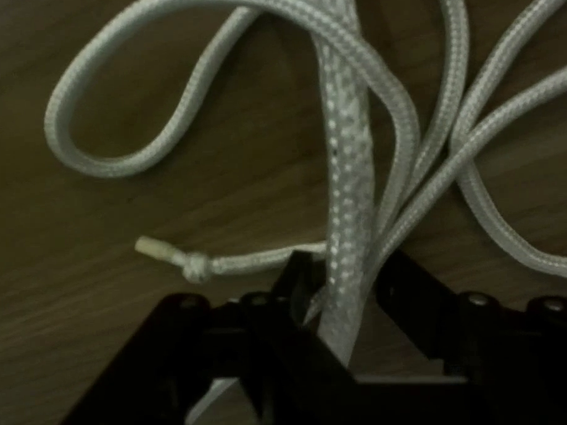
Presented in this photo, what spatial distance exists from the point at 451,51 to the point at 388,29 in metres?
0.021

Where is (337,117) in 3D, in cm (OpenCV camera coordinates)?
(1.5, -2.7, 13.1)

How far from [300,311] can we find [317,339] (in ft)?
0.157

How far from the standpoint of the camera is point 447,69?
14.7 cm

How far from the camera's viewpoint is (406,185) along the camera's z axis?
0.150 metres

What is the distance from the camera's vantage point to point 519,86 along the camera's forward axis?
152 millimetres

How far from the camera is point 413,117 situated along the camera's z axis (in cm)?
13.6

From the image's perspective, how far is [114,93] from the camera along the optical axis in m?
0.151

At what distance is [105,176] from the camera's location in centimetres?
14.9

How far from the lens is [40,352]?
0.629 feet

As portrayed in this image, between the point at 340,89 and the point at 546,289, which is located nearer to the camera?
the point at 340,89

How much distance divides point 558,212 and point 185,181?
135 mm

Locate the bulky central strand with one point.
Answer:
(346,237)

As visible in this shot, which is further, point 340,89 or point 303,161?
point 303,161

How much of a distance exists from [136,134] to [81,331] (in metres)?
0.090

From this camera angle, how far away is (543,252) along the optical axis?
0.174 metres

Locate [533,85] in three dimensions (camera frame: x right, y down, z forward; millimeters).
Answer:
(80, -41, 149)
